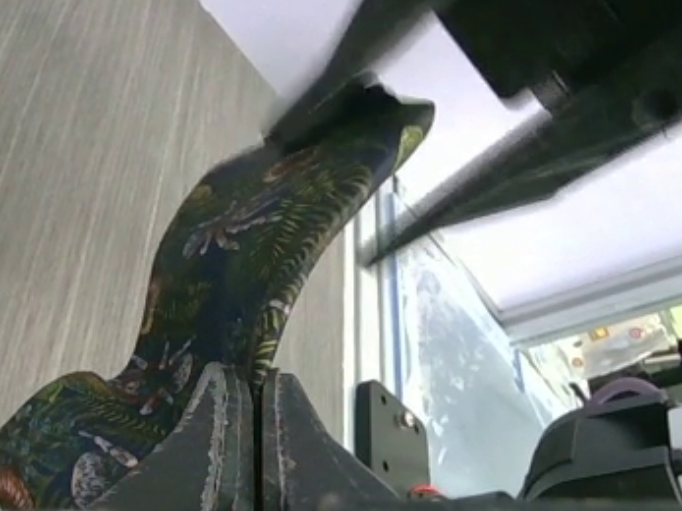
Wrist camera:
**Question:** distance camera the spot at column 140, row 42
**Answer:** 0.357 m.

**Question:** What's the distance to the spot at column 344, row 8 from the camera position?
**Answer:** 0.471 m.

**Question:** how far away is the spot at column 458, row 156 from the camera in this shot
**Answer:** 0.591 m.

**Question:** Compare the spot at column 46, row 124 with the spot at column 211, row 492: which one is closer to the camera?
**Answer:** The spot at column 211, row 492.

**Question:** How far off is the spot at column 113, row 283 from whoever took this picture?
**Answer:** 0.280 m.

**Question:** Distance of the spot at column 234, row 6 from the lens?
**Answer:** 0.448 m.

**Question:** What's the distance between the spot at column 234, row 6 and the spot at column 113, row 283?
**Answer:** 0.229 m.

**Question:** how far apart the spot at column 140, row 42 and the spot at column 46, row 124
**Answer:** 0.095 m.

